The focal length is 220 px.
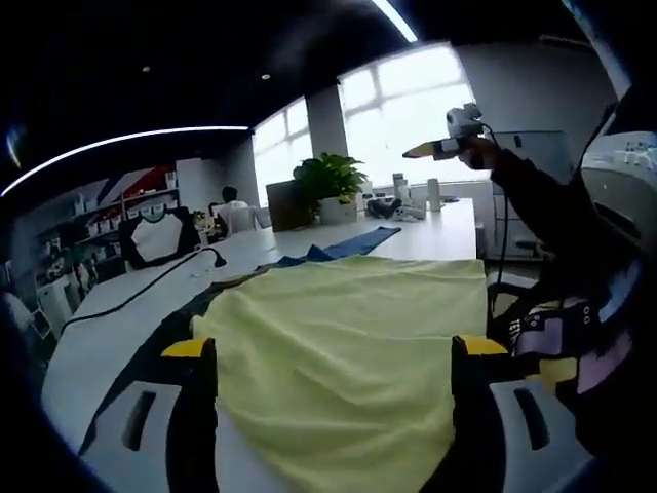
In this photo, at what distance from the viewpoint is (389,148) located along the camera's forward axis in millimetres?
2433

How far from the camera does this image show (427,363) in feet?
0.472

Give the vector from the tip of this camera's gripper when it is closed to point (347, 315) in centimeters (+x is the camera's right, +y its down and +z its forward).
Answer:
(1.5, 3.2, 11.4)

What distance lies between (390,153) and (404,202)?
5.709 ft

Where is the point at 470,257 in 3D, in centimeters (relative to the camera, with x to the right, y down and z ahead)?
(25.0, 2.5, 34.6)

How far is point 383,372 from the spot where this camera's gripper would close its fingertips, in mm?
68

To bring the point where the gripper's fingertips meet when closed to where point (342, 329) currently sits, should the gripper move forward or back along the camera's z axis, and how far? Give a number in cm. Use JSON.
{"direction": "forward", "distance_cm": 9.0}

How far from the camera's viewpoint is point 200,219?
8.869ft

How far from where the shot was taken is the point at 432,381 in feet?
0.406

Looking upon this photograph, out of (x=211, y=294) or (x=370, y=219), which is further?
(x=370, y=219)

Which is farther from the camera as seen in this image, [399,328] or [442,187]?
[442,187]

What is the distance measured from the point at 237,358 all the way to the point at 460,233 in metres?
0.574

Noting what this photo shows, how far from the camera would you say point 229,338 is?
197mm

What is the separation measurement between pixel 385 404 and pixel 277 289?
261 mm

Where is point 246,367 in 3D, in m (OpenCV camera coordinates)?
(-0.081, 0.111, 0.160)

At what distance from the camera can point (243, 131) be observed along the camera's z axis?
4007mm

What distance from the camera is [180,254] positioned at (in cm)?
87.5

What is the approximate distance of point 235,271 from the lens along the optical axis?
0.482 m

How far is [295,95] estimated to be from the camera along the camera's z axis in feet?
9.581

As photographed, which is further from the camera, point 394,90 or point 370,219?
point 394,90

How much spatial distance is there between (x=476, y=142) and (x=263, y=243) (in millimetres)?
771

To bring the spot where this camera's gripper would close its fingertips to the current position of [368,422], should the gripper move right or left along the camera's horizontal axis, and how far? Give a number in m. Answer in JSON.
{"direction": "right", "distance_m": 0.023}

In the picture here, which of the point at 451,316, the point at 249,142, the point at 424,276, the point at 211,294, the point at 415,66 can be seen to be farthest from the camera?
the point at 249,142

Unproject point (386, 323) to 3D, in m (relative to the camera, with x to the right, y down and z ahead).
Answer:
(0.053, 0.083, 0.213)

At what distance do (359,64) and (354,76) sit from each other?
21.9 cm

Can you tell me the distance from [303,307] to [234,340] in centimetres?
10.3

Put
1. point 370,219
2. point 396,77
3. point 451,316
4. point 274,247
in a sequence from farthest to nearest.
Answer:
point 396,77 > point 370,219 > point 274,247 > point 451,316
